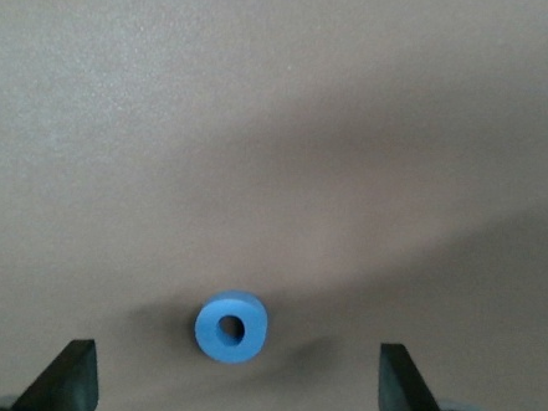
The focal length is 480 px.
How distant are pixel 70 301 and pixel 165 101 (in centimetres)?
8.3

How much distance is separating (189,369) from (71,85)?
0.369ft

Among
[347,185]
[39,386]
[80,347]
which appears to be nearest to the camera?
[39,386]

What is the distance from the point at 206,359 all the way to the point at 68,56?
0.12m

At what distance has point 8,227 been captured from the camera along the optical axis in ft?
0.58

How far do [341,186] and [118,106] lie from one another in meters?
0.08

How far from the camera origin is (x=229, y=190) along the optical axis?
0.556 feet

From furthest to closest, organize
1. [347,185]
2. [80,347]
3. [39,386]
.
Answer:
[347,185] > [80,347] > [39,386]

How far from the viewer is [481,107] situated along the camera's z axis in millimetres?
159

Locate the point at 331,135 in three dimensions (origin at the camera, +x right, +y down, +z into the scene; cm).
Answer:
(1.9, -2.4, 16.3)

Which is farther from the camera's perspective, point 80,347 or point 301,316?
point 301,316

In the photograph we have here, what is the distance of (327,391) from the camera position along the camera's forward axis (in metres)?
0.18

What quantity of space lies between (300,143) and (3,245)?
4.58 inches

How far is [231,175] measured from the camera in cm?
16.8

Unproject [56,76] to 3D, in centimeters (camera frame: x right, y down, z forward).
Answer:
(-7.6, -4.5, 16.5)

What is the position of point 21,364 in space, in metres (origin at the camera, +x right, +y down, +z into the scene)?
(-0.098, 0.061, 0.188)

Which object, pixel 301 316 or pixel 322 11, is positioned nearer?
pixel 322 11

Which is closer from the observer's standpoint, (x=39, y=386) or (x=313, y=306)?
(x=39, y=386)

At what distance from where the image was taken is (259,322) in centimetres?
16.8

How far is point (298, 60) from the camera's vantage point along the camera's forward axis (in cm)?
15.9

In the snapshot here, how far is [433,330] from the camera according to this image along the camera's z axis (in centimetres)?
17.6

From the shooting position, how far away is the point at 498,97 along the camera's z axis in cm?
15.8

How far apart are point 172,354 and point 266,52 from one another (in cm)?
11.6
